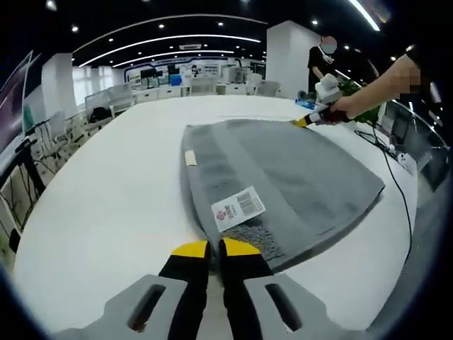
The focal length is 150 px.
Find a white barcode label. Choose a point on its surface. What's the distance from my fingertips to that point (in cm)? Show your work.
Where the fingertips would meet: at (218, 230), depth: about 12.4 cm
White barcode label: at (238, 208), depth: about 14.5 cm
Ahead = object depth - fingertip depth = 14.5 - 12.4 = 2.1 cm
Right of the fingertips: about 1.9 cm
Down from the fingertips: about -1.5 cm
Total distance = sqrt(ahead^2 + right^2 + down^2) = sqrt(2.1^2 + 1.9^2 + (-1.5)^2) = 3.2 cm
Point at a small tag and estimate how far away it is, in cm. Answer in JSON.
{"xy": [190, 158], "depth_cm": 24.0}
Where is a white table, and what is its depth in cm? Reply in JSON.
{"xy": [105, 205], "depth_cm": 15.3}
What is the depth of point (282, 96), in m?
2.897
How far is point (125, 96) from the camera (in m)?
1.979
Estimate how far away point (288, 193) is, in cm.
16.9
